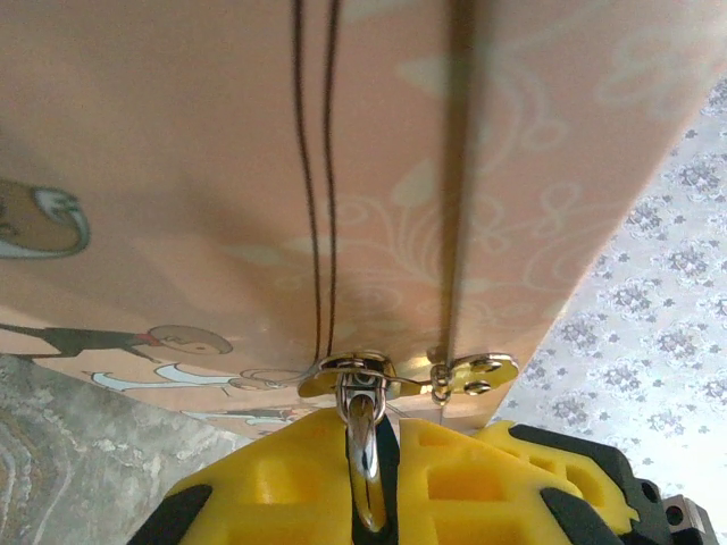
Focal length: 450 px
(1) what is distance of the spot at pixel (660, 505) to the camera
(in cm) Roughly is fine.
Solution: That's 14 cm.
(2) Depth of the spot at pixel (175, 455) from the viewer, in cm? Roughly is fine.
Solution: It's 18 cm away.
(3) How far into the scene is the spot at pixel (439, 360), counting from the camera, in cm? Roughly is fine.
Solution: Depth: 8 cm.
